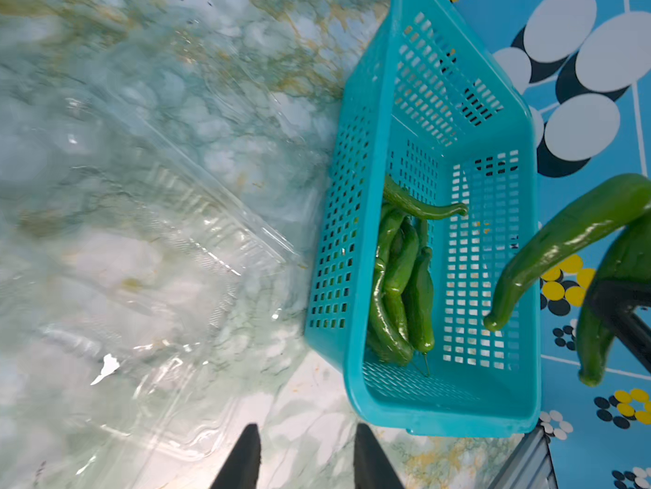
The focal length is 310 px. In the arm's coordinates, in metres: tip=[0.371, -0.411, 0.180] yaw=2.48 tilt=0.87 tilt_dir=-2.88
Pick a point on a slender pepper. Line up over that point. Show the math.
Slender pepper: pixel (620, 199)
Going straight down, the gripper lands at: (170, 377)
Offset right in the picture ≈ 0.154 m
Offset up in the picture ≈ 0.090 m
Picture right, in the arm's axes = (cos(yaw), sin(yaw)) = (cos(2.48), sin(2.48)) = (-0.789, 0.614)
Picture up, in the arm's axes = (-sin(yaw), cos(yaw)) = (-0.614, -0.789)
Move = offset right × picture right + offset up × picture up = 0.154 × (-0.789, 0.614) + 0.090 × (-0.614, -0.789) = (-0.177, 0.024) m
Goal = tip + move = (0.371, -0.411) + (-0.177, 0.024) = (0.194, -0.387) m
Distance to move = √((-0.177)² + 0.024²) = 0.179 m
Already lined up (within 0.02 m)? 0.179 ≥ 0.02, so no
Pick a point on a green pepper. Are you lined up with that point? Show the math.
Green pepper: pixel (418, 295)
Going straight down, the gripper lands at: (170, 377)
Offset right in the picture ≈ 0.209 m
Offset up in the picture ≈ 0.060 m
Picture right, in the arm's axes = (cos(yaw), sin(yaw)) = (cos(2.48), sin(2.48)) = (-0.789, 0.614)
Picture up, in the arm's axes = (-sin(yaw), cos(yaw)) = (-0.614, -0.789)
Move = offset right × picture right + offset up × picture up = 0.209 × (-0.789, 0.614) + 0.060 × (-0.614, -0.789) = (-0.202, 0.081) m
Goal = tip + move = (0.371, -0.411) + (-0.202, 0.081) = (0.169, -0.330) m
Distance to move = √((-0.202)² + 0.081²) = 0.218 m
Lined up (within 0.02 m)? 0.218 ≥ 0.02, so no
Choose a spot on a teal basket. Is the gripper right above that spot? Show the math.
Teal basket: pixel (433, 119)
Going straight down, the gripper lands at: (170, 377)
Offset right in the picture ≈ 0.292 m
Offset up in the picture ≈ 0.277 m
Picture right, in the arm's axes = (cos(yaw), sin(yaw)) = (cos(2.48), sin(2.48)) = (-0.789, 0.614)
Picture up, in the arm's axes = (-sin(yaw), cos(yaw)) = (-0.614, -0.789)
Move = offset right × picture right + offset up × picture up = 0.292 × (-0.789, 0.614) + 0.277 × (-0.614, -0.789) = (-0.400, -0.039) m
Goal = tip + move = (0.371, -0.411) + (-0.400, -0.039) = (-0.029, -0.450) m
Distance to move = √((-0.400)² + (-0.039)²) = 0.402 m
Lined up (within 0.02 m)? 0.402 ≥ 0.02, so no
